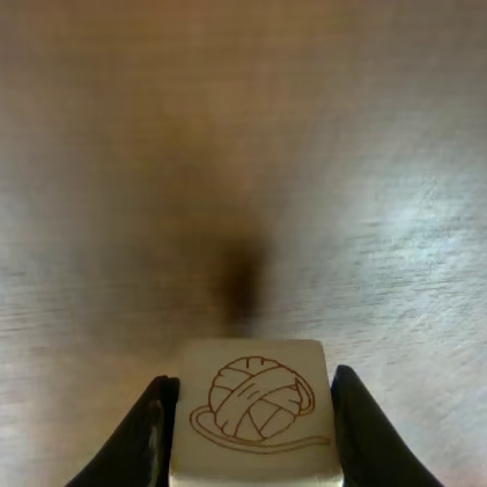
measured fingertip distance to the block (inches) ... 0.7
